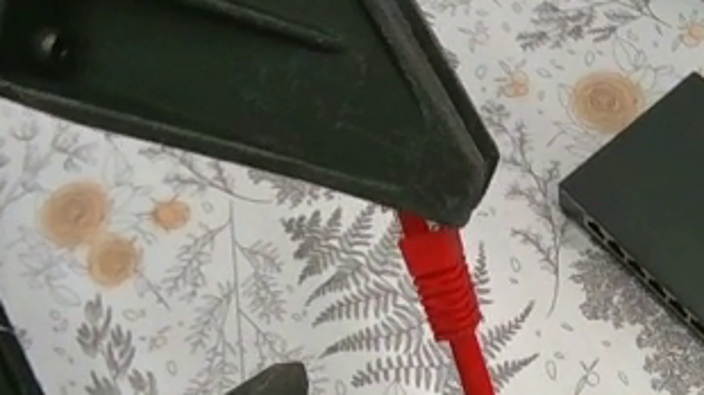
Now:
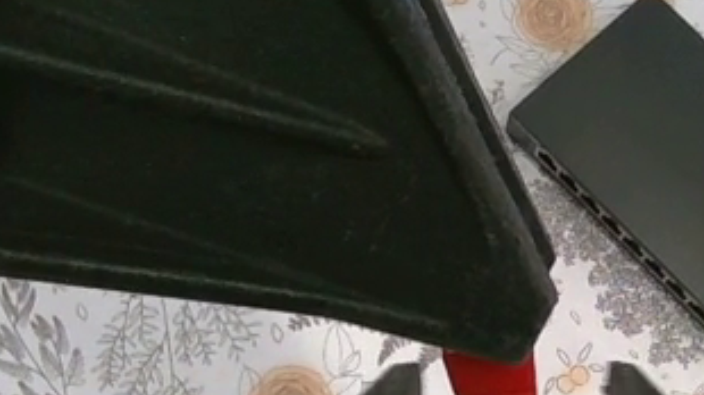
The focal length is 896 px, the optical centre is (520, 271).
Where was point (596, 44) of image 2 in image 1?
[641, 120]
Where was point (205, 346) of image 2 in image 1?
out of view
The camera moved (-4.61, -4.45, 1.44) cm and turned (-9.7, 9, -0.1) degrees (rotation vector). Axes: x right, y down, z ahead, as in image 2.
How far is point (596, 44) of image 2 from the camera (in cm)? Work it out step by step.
Same point in image 1: (641, 120)
Lens distortion: small
With the camera's turn undone = (641, 120) rotated by (9.7, -9, 0.1) degrees = (502, -40)
Disparity in x = 502 - 596 = -94 px
Pixels from centre = 502 - 520 = -18 px
Depth = (focal length * move right - pixels from centre * move ahead) / disparity = (896 * (-4.61) - (-18) * 1.44) / (-94) = (-4130.56 - (-25.92)) / (-94) = -4104.64 / (-94) = 43.7 cm
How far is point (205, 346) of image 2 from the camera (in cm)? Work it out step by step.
Same point in image 1: out of view, so can't triangulate
Estimated depth ≈ 41.2 cm
